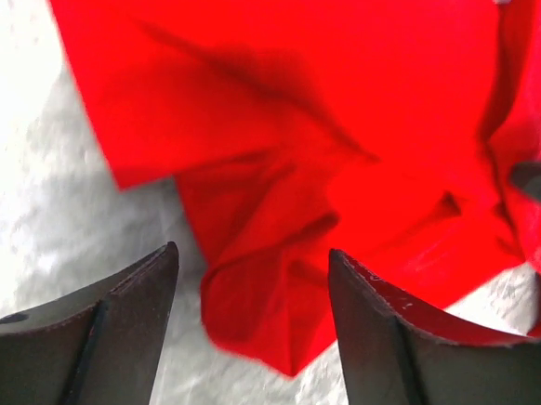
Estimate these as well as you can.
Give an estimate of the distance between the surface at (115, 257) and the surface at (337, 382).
6.4 in
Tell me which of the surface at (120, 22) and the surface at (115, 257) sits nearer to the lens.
the surface at (120, 22)
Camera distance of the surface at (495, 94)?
6.9 in
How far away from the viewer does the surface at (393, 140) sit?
6.5 in
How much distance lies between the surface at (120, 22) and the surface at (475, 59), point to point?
6.0 in
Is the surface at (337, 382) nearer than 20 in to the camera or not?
yes
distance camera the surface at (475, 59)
6.6 in
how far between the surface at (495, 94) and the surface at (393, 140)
2.3 in
